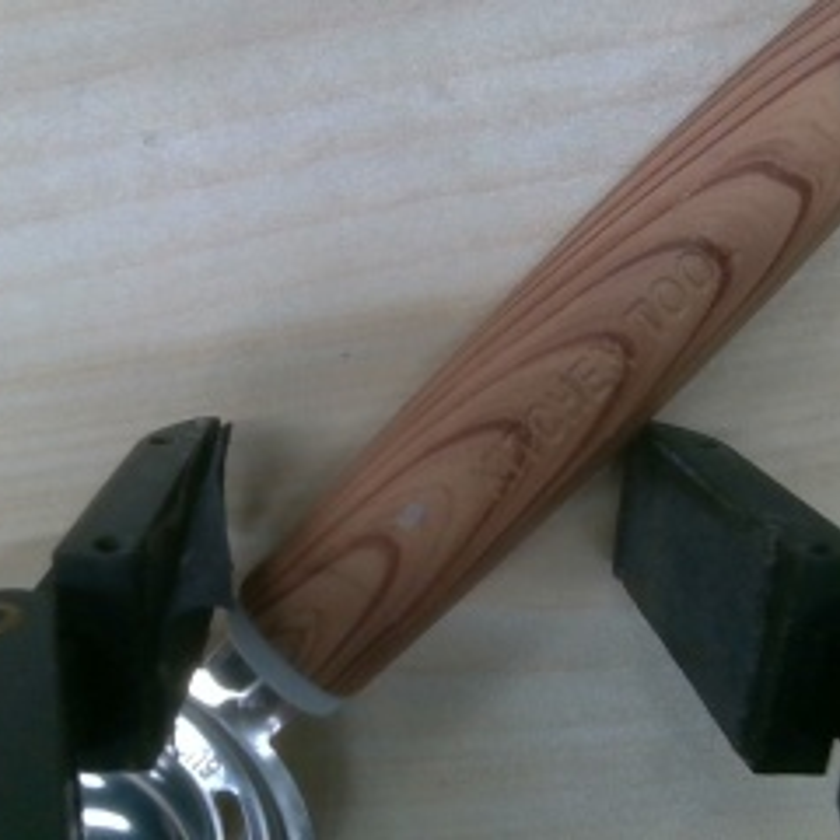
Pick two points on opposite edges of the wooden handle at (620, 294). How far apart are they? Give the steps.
Actual size ≈ 2.4 cm
Edges: (565, 239), (696, 370)
Size in pixels = √((696 - 565)² + (370 - 239)²) = 185 px
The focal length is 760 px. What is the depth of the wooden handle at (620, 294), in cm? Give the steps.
Distance = focal length · actual size / size in pixels = 760 · 2.4 / 185 = 9.9 cm
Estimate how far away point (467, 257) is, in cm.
10.9
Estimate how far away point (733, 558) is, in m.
0.073
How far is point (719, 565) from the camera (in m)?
0.075
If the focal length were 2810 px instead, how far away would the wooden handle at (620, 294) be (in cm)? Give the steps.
Distance = focal length · actual size / size in pixels = 2810 · 2.4 / 185 = 36.5 cm
